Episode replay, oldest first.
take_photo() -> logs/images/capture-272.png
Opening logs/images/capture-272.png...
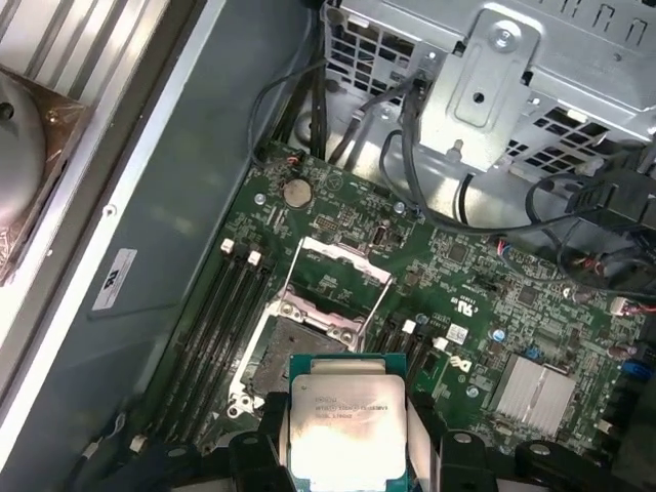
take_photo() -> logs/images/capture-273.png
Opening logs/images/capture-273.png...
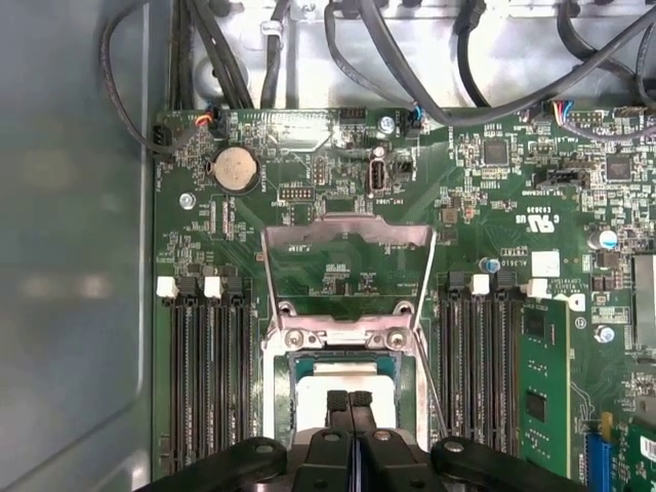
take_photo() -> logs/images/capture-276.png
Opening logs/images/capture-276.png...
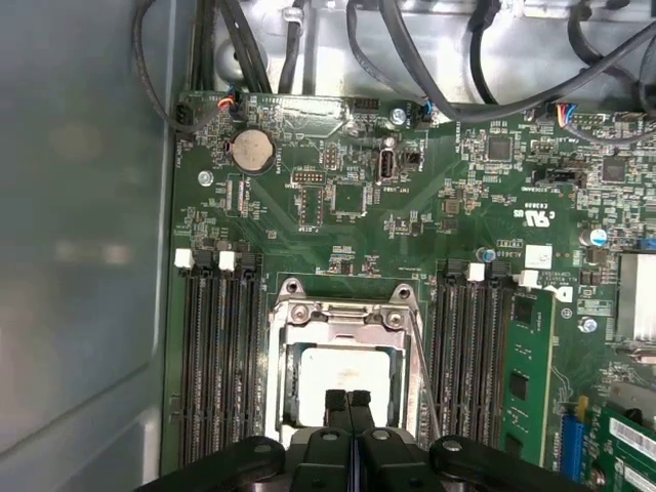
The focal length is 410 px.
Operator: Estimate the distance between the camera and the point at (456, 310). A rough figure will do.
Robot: 20 centimetres
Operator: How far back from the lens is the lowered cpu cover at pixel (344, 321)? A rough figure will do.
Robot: 20 centimetres
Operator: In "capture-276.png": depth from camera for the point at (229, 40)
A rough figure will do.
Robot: 22 centimetres
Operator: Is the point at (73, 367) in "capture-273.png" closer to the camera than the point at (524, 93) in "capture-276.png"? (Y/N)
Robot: Y
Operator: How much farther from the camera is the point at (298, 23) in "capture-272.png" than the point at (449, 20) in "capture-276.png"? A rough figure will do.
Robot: 5 centimetres
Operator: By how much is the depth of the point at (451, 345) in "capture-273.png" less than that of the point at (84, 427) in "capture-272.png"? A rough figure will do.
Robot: 4 centimetres
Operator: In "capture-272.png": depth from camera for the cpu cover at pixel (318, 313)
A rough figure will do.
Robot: 28 centimetres
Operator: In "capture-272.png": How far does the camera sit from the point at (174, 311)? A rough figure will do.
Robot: 28 centimetres
